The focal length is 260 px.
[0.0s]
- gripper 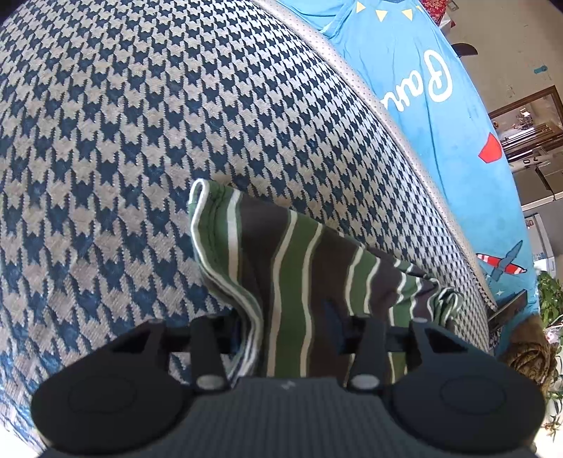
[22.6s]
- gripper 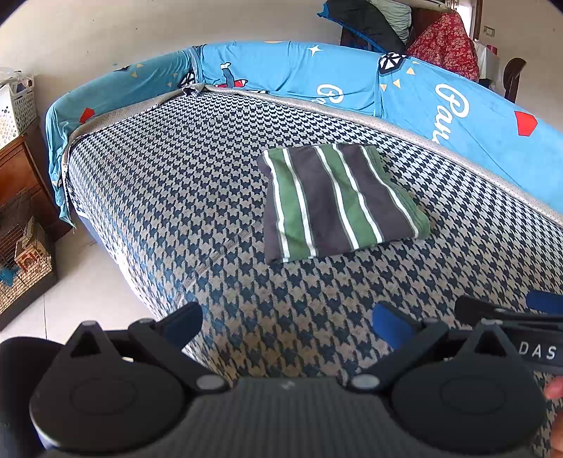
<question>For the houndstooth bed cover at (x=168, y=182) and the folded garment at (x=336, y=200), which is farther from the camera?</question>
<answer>the houndstooth bed cover</answer>
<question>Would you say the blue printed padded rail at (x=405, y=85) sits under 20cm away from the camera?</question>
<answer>no</answer>
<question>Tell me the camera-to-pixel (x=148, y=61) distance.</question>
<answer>65.4cm</answer>
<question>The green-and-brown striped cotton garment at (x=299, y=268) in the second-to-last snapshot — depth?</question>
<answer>18.2cm</answer>
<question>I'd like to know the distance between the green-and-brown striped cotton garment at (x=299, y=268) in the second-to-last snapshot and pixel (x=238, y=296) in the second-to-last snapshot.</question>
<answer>5.4cm</answer>
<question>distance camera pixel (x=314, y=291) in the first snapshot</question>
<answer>18.5cm</answer>
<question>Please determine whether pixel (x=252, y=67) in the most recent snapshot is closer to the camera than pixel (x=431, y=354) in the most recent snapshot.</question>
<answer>no</answer>
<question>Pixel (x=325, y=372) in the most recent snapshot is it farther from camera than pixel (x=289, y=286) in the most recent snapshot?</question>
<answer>no</answer>
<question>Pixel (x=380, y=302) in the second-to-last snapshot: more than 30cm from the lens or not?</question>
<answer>no</answer>
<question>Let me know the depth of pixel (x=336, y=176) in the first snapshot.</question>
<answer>26.5cm</answer>
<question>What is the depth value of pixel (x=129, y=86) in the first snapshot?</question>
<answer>15.0cm</answer>
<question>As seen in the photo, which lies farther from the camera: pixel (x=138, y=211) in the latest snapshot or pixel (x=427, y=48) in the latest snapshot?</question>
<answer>pixel (x=427, y=48) in the latest snapshot</answer>
